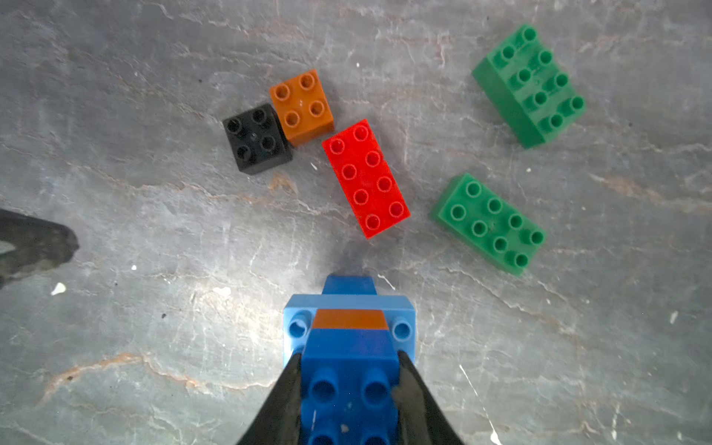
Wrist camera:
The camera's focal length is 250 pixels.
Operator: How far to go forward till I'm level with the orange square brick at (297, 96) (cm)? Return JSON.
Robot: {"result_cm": 10.7}
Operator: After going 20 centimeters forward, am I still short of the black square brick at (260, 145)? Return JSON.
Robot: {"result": false}
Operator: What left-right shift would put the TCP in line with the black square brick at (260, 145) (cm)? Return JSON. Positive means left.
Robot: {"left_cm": 5.4}
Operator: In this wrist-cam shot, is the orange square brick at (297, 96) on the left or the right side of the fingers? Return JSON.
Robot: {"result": "left"}
